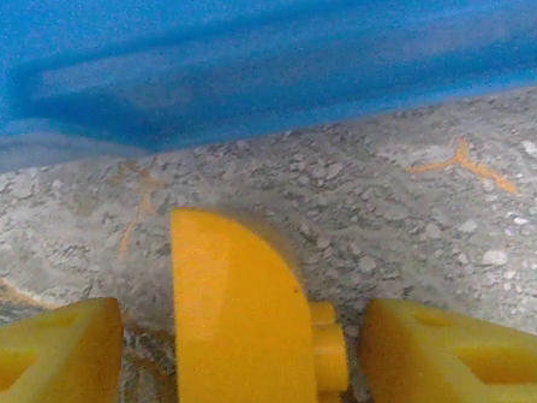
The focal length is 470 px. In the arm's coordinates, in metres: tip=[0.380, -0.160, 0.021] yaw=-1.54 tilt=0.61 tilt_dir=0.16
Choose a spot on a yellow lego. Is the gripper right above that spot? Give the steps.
Yellow lego: pixel (232, 277)
Where the gripper would land: (244, 322)
Gap right in the image ≈ 0.001 m
Gap up in the image ≈ 0.013 m
Image right, in the arm's axes = (cos(yaw), sin(yaw)) = (cos(-1.54), sin(-1.54)) = (0.031, -1.000)
Image up, in the arm's axes = (-sin(yaw), cos(yaw)) = (1.000, 0.031)
Move = gap right · image right + gap up · image up = 0.001 · (0.031, -1.000) + 0.013 · (1.000, 0.031) = (0.013, -0.001) m
New position = tip + move = (0.380, -0.160) + (0.013, -0.001) = (0.393, -0.161) m
Length of the move = √(0.013² + (-0.001)²) = 0.013 m
Lined up (within 0.02 m)? 0.013 < 0.02, so yes
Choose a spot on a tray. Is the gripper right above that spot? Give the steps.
Tray: pixel (328, 24)
Where the gripper would land: (244, 322)
Gap right in the image ≈ 0.013 m
Gap up in the image ≈ 0.039 m
Image right, in the arm's axes = (cos(yaw), sin(yaw)) = (cos(-1.54), sin(-1.54)) = (0.031, -1.000)
Image up, in the arm's axes = (-sin(yaw), cos(yaw)) = (1.000, 0.031)
Move = gap right · image right + gap up · image up = 0.013 · (0.031, -1.000) + 0.039 · (1.000, 0.031) = (0.039, -0.012) m
New position = tip + move = (0.380, -0.160) + (0.039, -0.012) = (0.419, -0.172) m
Length of the move = √(0.039² + (-0.012)²) = 0.041 m
Lined up (within 0.02 m)? 0.041 ≥ 0.02, so no
